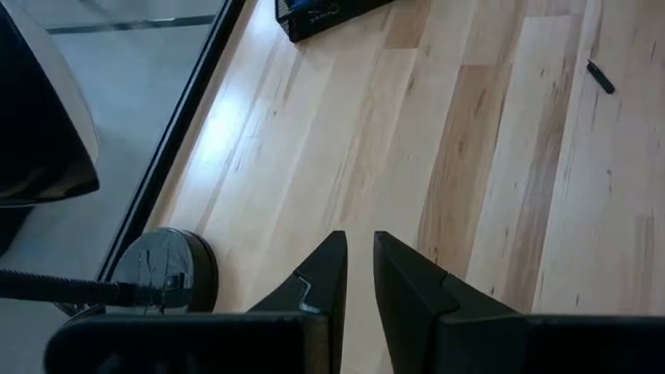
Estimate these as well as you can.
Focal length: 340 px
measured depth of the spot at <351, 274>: 279 mm
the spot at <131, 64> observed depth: 2325 mm
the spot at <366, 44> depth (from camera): 359 mm
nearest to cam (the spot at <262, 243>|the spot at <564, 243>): the spot at <564, 243>
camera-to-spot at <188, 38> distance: 2153 mm
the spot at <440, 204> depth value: 270 mm
